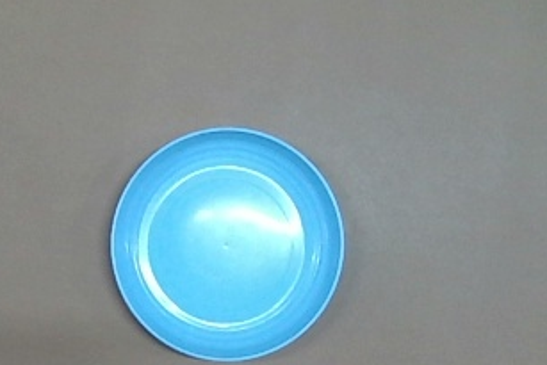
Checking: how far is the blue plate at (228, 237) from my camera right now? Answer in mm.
Around 601 millimetres
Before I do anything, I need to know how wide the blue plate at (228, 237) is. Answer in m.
Around 0.197 metres
